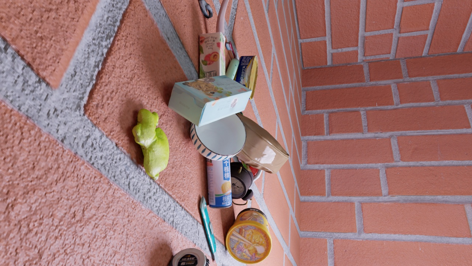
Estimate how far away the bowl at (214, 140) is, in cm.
70.3
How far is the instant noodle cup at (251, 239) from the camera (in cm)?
91.2
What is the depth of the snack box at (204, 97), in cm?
64.8
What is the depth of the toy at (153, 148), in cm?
51.7
